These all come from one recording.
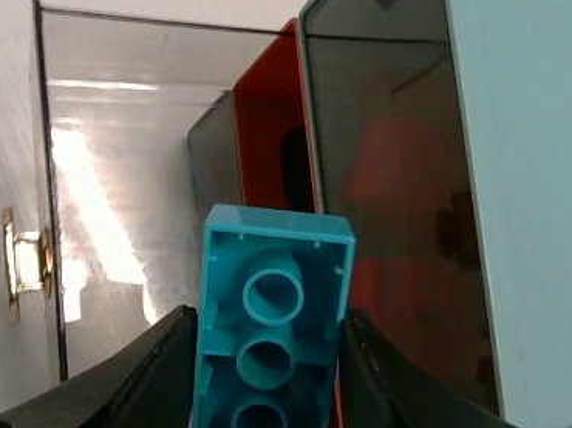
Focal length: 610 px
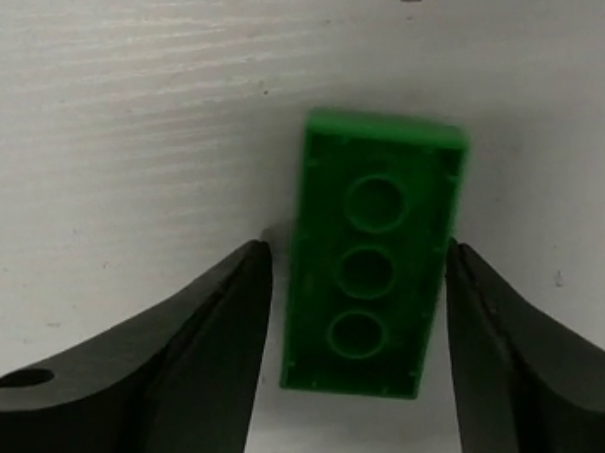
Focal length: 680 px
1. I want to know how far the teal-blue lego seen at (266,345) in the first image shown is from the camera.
Maybe 0.136 m.
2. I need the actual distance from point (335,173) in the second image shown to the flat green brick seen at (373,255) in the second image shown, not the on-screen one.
The distance is about 0.020 m.
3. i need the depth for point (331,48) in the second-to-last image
0.202 m, roughly.
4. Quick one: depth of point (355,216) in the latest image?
Its depth is about 0.135 m.
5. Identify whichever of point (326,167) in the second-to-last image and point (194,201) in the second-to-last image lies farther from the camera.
Looks like point (194,201) in the second-to-last image.
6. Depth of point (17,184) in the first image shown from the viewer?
It's 0.320 m away.
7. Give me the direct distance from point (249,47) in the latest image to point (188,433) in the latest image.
Roughly 0.074 m in a straight line.
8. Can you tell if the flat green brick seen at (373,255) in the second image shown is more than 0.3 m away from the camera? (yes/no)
No.
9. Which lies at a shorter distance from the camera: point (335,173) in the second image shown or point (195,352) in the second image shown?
I'd say point (195,352) in the second image shown.
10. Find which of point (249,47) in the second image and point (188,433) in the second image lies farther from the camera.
Point (249,47) in the second image lies farther out.
